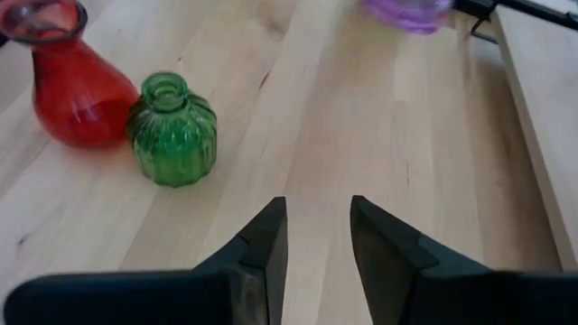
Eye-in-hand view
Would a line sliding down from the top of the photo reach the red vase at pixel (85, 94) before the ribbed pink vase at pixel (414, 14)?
no
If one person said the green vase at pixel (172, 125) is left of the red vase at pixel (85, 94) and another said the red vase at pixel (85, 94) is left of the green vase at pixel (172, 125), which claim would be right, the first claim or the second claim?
the second claim
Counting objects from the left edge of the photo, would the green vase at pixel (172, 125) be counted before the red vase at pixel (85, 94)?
no
